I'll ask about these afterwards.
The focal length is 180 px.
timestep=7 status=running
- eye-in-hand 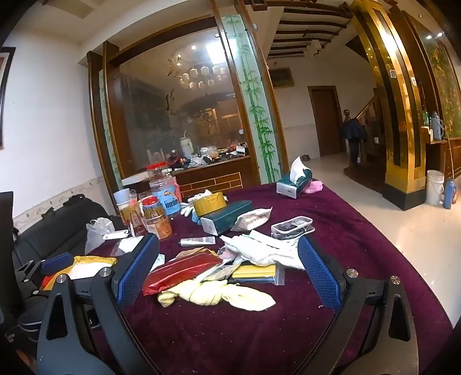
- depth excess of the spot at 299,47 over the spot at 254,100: 134 cm.
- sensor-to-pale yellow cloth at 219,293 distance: 25 cm.
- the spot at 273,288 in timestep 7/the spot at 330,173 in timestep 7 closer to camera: The spot at 273,288 in timestep 7.
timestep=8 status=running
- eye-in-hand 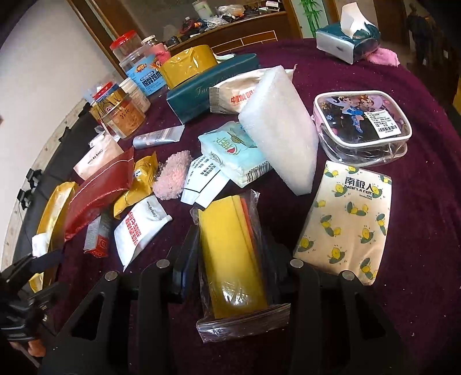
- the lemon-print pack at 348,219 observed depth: 9 cm.
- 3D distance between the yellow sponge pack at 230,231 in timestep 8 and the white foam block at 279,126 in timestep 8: 7 cm.
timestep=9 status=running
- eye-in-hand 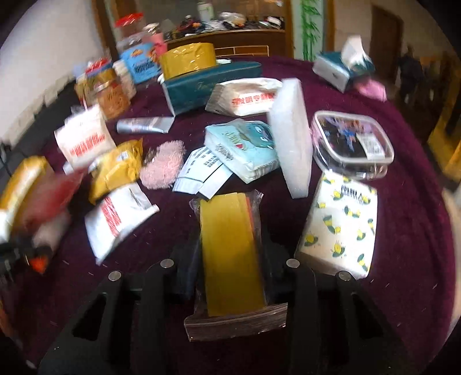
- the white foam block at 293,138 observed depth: 10 cm.
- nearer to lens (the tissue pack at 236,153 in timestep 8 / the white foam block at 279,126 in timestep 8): The white foam block.
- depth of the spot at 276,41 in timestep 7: 254 cm.
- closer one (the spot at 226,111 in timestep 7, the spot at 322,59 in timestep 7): The spot at 226,111 in timestep 7.
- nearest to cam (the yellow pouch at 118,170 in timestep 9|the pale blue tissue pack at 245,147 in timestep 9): The pale blue tissue pack.
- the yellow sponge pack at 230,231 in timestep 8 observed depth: 11 cm.
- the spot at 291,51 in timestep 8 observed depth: 31 cm.
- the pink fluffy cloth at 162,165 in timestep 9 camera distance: 14 cm.
